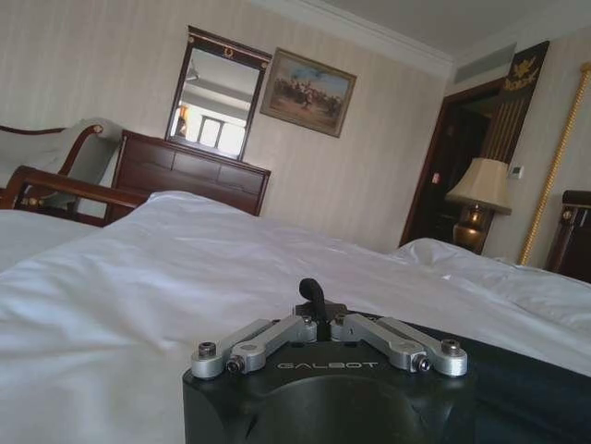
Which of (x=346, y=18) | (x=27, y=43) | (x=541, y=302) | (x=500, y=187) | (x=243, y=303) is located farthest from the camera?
(x=346, y=18)

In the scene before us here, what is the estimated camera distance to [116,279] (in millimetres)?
375

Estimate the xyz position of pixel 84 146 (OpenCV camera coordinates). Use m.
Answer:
(-1.442, -0.544, 2.448)

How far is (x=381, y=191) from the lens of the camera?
3.711 m

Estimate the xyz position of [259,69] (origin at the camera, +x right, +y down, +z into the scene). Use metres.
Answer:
(-0.347, -1.407, 3.256)

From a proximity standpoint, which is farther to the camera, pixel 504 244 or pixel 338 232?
pixel 338 232

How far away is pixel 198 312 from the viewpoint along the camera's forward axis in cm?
35.1

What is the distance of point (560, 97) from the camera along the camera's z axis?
2.346 m

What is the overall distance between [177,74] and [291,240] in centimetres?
275.8

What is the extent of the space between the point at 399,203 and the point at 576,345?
3.147 m

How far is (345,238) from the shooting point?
3.709 metres

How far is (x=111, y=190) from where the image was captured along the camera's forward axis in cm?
138.9

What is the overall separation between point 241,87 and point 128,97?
96.5 cm

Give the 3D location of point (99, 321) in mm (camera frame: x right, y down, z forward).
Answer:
(-156, 74, 285)

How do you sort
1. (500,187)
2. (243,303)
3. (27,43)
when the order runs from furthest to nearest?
(27,43) > (500,187) > (243,303)

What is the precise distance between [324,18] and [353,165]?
1.369 m

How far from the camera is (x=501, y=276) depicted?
114.9 centimetres

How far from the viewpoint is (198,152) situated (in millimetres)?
2838

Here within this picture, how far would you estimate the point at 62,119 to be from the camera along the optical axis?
3.018 m

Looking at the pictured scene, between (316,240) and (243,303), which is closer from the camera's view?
(243,303)

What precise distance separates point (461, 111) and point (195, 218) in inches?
134.32

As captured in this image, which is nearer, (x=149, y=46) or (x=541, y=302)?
(x=541, y=302)

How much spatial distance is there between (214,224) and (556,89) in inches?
102.05
